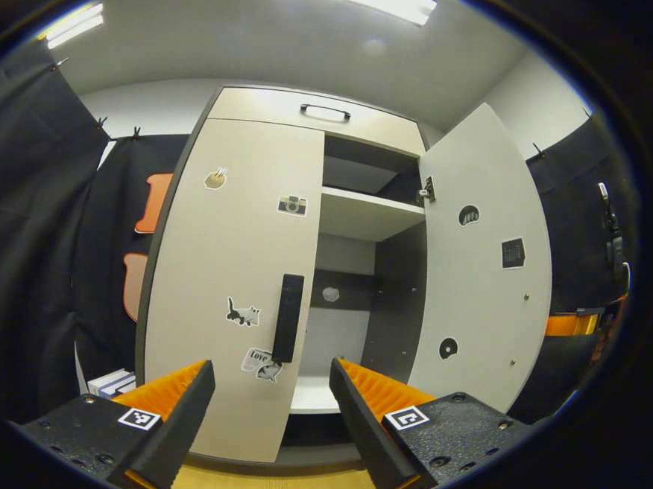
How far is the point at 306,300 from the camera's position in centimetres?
35.7

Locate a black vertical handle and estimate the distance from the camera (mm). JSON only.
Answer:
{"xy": [288, 317], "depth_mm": 314}

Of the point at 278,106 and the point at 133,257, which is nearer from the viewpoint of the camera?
the point at 278,106

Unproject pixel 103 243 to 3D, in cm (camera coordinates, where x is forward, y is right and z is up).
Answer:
(64.8, -88.1, 1.0)

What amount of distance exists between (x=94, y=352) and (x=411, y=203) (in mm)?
1315

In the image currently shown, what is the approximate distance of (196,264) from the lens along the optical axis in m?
0.32

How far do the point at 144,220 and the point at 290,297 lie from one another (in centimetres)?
79.3

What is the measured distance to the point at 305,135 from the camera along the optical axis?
17.43 inches

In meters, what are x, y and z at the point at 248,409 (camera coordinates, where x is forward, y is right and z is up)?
(0.290, -0.109, -0.314)

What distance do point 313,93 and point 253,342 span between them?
64.0 cm

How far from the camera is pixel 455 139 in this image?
426mm

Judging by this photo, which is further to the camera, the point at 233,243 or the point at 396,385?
the point at 233,243

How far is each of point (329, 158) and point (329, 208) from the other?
16.8 centimetres

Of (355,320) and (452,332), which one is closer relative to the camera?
(452,332)

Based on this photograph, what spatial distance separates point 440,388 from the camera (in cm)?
32.0

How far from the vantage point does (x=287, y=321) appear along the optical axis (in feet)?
1.02

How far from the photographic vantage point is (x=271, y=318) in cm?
33.7

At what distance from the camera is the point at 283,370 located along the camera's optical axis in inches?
12.74

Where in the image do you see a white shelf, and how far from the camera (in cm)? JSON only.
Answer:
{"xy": [364, 209], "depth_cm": 49.1}
